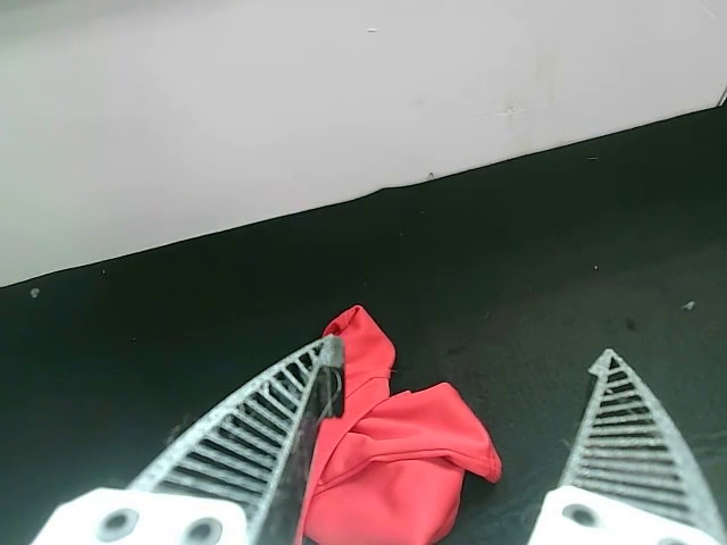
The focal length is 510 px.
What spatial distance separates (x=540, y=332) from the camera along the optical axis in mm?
390

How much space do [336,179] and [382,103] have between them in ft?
0.284

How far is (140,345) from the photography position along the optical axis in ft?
1.486

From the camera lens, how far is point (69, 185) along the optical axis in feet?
1.448

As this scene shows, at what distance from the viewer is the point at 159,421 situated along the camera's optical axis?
0.404 metres

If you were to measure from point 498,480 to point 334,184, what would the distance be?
29.2cm

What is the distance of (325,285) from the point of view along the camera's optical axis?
45.4cm

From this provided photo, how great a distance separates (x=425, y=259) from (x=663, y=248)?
189 millimetres

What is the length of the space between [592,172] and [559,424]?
0.244 m

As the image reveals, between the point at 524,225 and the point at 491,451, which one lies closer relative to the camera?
the point at 491,451

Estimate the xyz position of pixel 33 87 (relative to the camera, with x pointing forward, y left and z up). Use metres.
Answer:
(0.370, 0.232, 0.127)

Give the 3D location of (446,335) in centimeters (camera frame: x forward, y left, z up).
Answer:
(40.3, -7.0, -5.5)

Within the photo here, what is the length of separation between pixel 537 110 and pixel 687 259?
0.583ft

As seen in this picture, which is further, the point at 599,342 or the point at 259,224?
the point at 259,224

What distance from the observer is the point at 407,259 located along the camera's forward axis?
455 millimetres

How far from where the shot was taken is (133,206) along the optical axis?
47.0 centimetres

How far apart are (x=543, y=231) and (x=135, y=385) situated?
36.8 centimetres

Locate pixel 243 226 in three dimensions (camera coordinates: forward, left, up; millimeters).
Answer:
(518, 115, 39)

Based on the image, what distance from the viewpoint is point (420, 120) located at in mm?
457

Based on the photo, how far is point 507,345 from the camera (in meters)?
0.389
